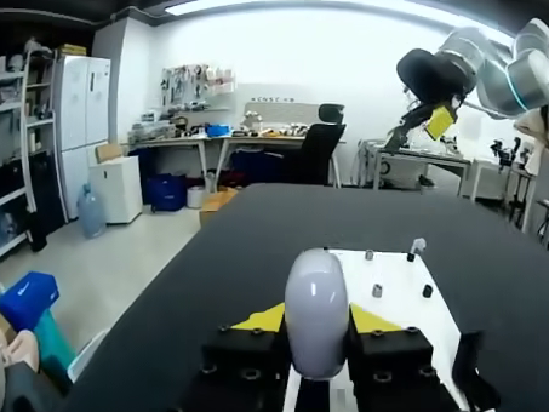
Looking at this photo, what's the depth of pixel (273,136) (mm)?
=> 2570 millimeters or so.
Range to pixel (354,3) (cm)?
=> Estimated at 241.0 centimeters.
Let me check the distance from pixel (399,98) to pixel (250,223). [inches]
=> Close to 116.7 inches.
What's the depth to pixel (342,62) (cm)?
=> Its depth is about 268.0 centimeters.
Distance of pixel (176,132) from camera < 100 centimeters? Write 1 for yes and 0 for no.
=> 0
